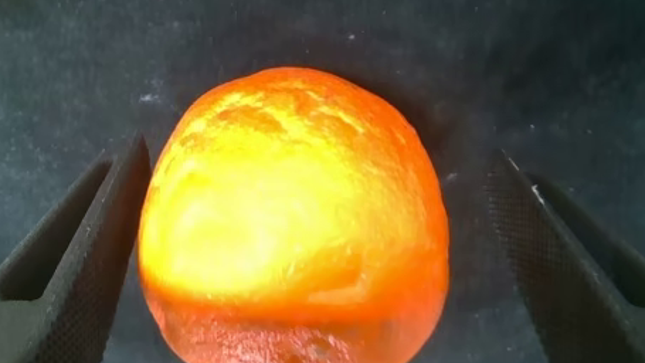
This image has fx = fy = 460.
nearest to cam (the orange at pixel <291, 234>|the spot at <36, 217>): the orange at pixel <291, 234>
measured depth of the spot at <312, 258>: 7.9 cm
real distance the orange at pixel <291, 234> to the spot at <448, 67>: 7.3 cm
